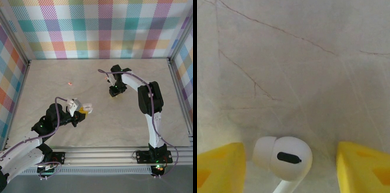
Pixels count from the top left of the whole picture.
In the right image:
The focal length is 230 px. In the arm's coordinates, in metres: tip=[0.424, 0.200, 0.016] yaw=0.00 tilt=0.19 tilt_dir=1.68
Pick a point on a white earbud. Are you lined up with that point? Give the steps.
White earbud: at (287, 157)
Where the gripper would land: (289, 154)
Gap right in the image ~ -0.001 m
Gap up in the image ~ 0.005 m
Image right, in the arm's axes = (cos(yaw), sin(yaw)) = (cos(0.00), sin(0.00)) = (1.000, 0.000)
Image up, in the arm's axes = (-sin(yaw), cos(yaw)) = (0.000, 1.000)
Move = gap right * image right + gap up * image up = -0.001 * (1.000, 0.000) + 0.005 * (0.000, 1.000) = (-0.001, 0.005) m
New position = tip + move = (0.424, 0.200) + (-0.001, 0.005) = (0.423, 0.205) m
Length of the move = sqrt((-0.001)**2 + 0.005**2) = 0.005 m
Lined up (within 0.02 m)? 0.005 < 0.02, so yes
